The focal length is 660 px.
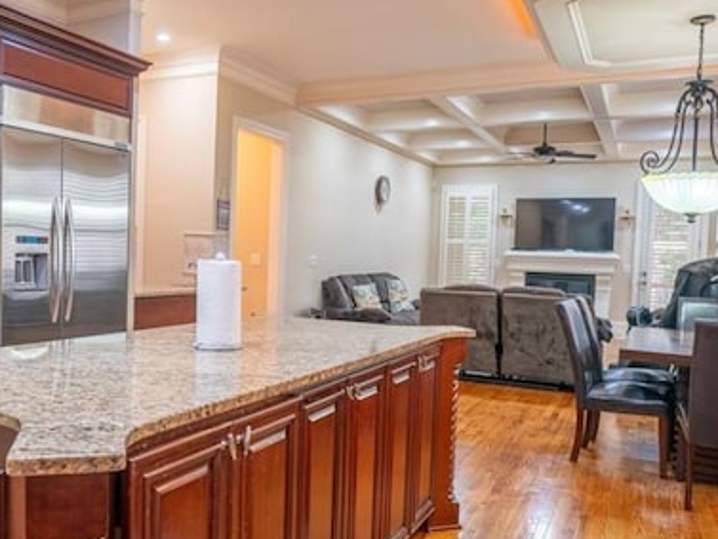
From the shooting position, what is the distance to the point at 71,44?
3.71 m

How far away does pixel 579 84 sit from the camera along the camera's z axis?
19.8 feet

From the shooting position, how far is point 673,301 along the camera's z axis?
6.41 meters

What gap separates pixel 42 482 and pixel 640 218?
1060cm

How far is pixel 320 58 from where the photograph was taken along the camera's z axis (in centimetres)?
595

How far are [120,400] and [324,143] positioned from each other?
262 inches

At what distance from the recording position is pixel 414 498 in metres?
2.81

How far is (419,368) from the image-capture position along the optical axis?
2768 millimetres

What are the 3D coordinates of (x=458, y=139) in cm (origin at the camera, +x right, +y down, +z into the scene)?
(141, -188, 981)

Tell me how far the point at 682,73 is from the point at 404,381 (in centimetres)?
442

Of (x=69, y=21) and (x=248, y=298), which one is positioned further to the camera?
(x=248, y=298)

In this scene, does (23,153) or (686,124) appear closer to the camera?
(23,153)

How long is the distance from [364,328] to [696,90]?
3.17m

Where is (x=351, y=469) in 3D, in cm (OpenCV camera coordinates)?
(-3, 67, 218)

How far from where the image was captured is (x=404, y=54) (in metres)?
5.80

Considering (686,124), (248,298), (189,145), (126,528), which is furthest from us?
(686,124)

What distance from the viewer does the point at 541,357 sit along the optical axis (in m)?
6.24

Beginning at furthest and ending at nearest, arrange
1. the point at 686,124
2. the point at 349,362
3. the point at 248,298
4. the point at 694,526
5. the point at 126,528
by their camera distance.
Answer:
1. the point at 686,124
2. the point at 248,298
3. the point at 694,526
4. the point at 349,362
5. the point at 126,528

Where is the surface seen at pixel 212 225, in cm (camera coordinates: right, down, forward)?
(-130, -39, 571)

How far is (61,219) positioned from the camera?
3659mm

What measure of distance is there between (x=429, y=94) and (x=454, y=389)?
4.04 meters

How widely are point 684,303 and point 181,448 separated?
216 inches
